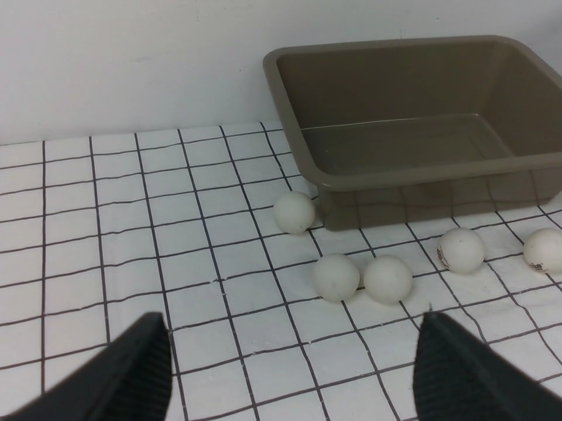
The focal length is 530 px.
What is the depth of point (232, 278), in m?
0.464
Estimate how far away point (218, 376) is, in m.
0.397
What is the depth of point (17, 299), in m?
0.438
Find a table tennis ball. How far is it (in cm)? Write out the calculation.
Pixel: (461, 250)
Edges: (439, 243), (483, 258)
Apparent span = sqrt((483 - 439)^2 + (258 - 243)^2) = 46 px
Actual span: about 3.9 cm
Depth = focal length * actual span / apparent span = 530 * 3.9 / 46 = 44.9 cm
